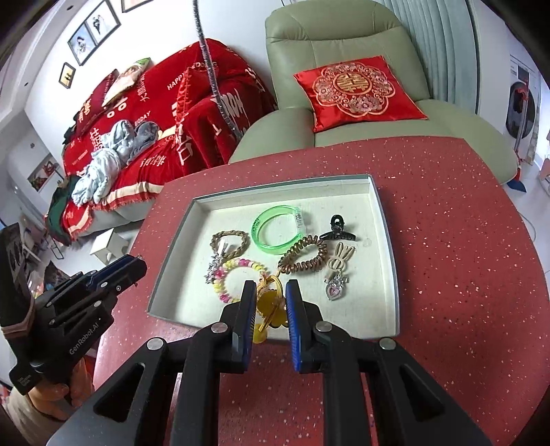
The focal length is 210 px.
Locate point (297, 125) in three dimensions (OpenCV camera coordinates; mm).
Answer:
(97, -378, 662)

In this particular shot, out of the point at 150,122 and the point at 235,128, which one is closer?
the point at 235,128

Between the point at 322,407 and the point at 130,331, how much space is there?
30.4 centimetres

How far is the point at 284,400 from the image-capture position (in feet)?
0.54

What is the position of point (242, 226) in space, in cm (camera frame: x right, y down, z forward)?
(-4.0, -1.2, 31.9)

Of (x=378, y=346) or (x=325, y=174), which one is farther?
(x=325, y=174)

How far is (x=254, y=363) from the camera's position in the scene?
197 millimetres

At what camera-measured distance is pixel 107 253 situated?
4.064ft

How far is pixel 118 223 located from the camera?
129.5 centimetres

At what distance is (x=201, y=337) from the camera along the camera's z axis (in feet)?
0.22

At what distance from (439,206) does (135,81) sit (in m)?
1.79

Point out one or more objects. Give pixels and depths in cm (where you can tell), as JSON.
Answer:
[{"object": "red table", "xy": [464, 257]}, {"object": "braided tan band", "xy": [230, 244]}, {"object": "rabbit charm", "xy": [339, 271], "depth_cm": 22.3}, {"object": "brown coil tie", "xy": [304, 257]}, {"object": "yellow cord bracelet", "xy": [270, 305]}, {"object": "shallow white tray", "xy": [385, 274], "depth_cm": 20.4}]

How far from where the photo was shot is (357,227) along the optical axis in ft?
0.84

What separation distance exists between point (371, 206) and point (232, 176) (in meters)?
0.28

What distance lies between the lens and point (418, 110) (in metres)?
0.50

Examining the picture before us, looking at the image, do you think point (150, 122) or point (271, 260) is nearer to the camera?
point (271, 260)

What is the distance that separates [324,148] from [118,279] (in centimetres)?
39.9

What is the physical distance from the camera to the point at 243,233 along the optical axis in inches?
11.75
